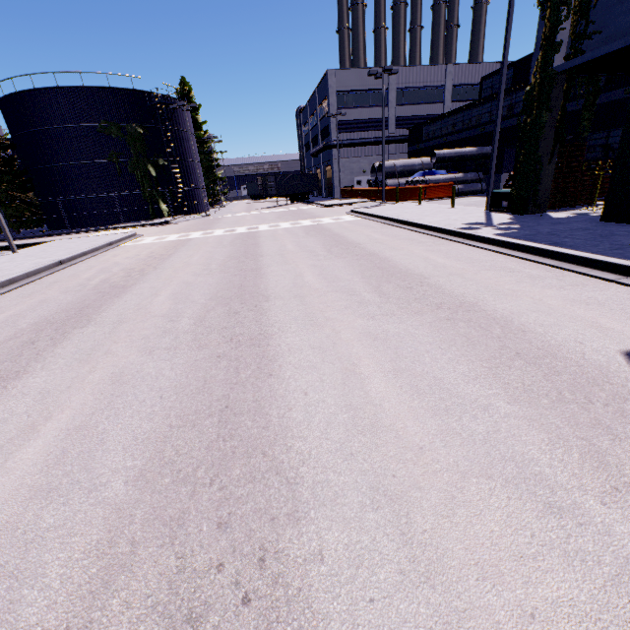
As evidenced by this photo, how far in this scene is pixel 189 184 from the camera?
37.5 meters

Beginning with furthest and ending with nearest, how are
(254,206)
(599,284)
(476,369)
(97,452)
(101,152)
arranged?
(254,206)
(101,152)
(599,284)
(476,369)
(97,452)

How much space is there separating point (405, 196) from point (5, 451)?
1144 inches

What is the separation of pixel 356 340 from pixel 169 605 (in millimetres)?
3605

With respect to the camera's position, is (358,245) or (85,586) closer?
(85,586)

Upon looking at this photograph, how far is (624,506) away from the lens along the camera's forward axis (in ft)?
7.27

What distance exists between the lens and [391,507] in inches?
92.8

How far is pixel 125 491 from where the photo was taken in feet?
8.82

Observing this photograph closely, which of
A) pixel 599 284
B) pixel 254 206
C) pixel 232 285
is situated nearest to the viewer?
pixel 599 284

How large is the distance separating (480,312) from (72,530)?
19.1 ft

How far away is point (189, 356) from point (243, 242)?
11.1 meters

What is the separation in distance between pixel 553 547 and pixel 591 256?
23.7 feet

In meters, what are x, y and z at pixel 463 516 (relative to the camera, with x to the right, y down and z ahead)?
(1.06, 1.44, 2.25)

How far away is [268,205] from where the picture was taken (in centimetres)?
4653

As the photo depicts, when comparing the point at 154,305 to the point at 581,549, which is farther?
the point at 154,305

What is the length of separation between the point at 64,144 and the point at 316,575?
4095 centimetres

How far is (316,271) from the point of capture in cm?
893

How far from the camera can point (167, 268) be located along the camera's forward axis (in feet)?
36.4

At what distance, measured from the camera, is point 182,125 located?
36.1m

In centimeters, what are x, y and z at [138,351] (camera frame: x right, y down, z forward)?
(-289, 60, 515)

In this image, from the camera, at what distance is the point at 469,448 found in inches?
110

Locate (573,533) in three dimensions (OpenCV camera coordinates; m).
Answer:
(1.71, 1.45, 2.09)

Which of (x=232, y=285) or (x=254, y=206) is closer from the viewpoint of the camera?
(x=232, y=285)
